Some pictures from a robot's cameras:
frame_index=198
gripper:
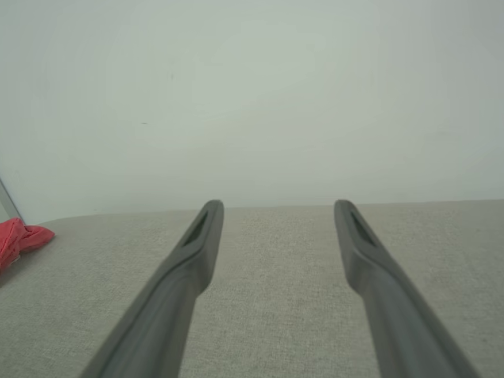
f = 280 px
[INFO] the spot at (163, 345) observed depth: 2.5 inches
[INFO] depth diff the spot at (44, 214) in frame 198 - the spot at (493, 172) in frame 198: 17.9 inches
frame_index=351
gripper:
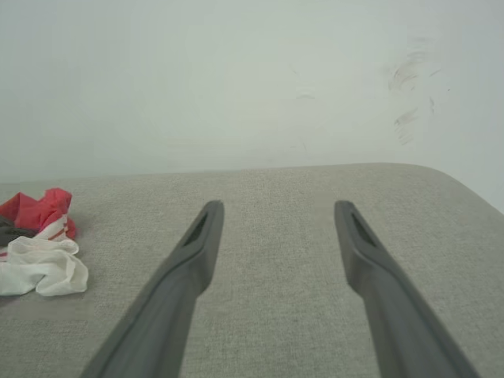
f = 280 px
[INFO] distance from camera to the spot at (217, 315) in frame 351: 7.9 inches
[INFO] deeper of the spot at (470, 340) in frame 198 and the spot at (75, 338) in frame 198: the spot at (75, 338) in frame 198
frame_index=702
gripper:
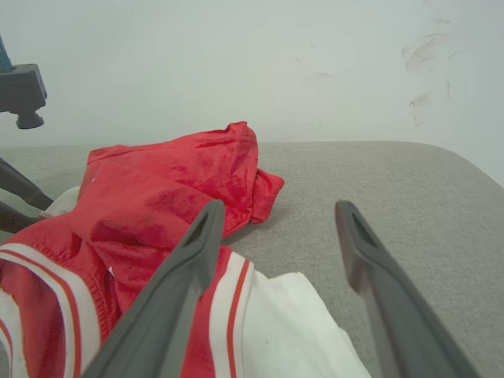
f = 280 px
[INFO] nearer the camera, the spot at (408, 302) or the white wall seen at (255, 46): the spot at (408, 302)
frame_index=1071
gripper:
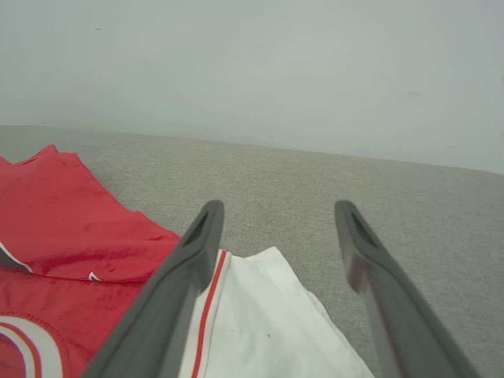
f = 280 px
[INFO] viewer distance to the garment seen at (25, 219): 10.6 inches
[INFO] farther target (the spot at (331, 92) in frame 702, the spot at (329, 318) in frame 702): the spot at (331, 92) in frame 702
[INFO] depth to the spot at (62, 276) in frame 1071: 9.2 inches
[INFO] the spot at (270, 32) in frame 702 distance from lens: 19.7 inches
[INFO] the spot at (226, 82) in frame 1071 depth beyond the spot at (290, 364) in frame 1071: 16.6 inches
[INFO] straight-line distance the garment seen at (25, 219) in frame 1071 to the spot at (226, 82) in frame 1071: 17.3 inches
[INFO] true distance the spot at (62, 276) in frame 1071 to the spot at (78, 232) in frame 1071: 1.7 inches
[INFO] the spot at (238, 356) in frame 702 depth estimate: 5.9 inches
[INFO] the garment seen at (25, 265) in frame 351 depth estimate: 8.8 inches
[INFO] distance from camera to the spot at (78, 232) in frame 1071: 10.3 inches
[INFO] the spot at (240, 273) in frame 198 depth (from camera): 13.0 inches
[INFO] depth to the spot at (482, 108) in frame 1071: 18.9 inches
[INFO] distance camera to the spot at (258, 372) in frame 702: 5.7 inches
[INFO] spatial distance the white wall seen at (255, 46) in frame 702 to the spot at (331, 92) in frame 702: 6.7 inches
